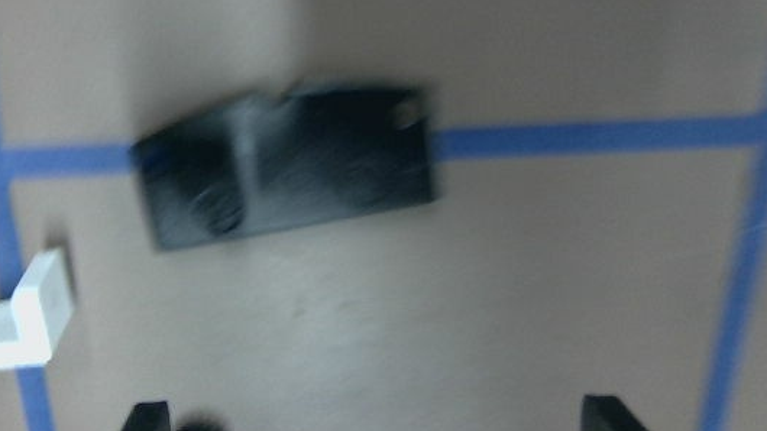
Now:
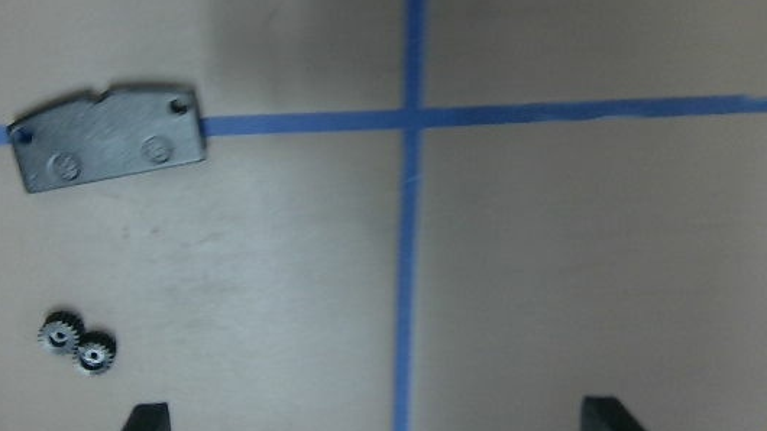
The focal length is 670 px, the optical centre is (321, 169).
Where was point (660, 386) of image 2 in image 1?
out of view
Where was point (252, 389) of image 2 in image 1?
out of view
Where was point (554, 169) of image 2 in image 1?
out of view
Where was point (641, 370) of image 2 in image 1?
out of view
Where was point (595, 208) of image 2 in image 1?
out of view
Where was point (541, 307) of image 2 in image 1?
out of view
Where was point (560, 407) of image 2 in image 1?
out of view
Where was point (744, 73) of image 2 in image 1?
out of view
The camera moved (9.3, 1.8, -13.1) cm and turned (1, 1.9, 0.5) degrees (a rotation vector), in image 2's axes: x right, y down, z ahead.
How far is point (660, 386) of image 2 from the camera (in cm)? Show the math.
Same point in image 1: out of view, so can't triangulate
Depth by eye ≈ 41.3 cm
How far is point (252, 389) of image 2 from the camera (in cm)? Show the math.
Same point in image 1: out of view, so can't triangulate
Depth by eye ≈ 40.2 cm
